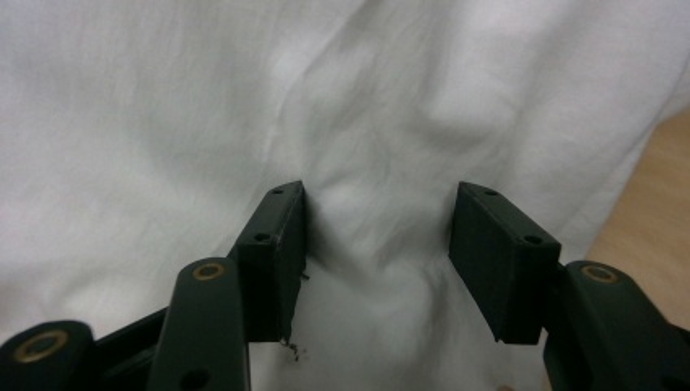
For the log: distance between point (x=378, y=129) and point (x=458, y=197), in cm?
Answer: 3.3 cm
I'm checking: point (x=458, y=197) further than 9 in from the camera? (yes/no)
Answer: No
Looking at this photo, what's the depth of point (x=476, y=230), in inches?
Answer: 3.4 in
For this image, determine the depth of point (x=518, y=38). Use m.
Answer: 0.108 m
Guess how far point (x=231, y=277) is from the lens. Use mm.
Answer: 67 mm
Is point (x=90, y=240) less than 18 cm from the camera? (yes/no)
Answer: Yes
